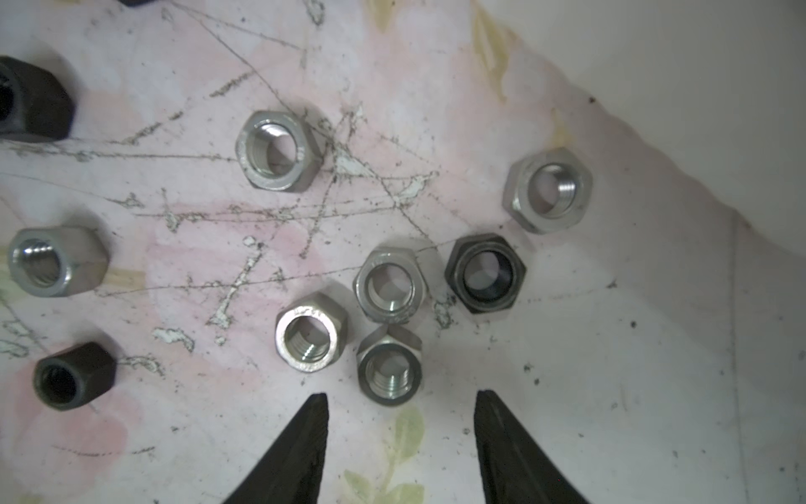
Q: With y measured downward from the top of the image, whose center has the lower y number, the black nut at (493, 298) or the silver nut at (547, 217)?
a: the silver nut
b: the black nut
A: a: the silver nut
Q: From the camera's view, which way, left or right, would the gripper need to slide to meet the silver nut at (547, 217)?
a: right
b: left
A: a: right
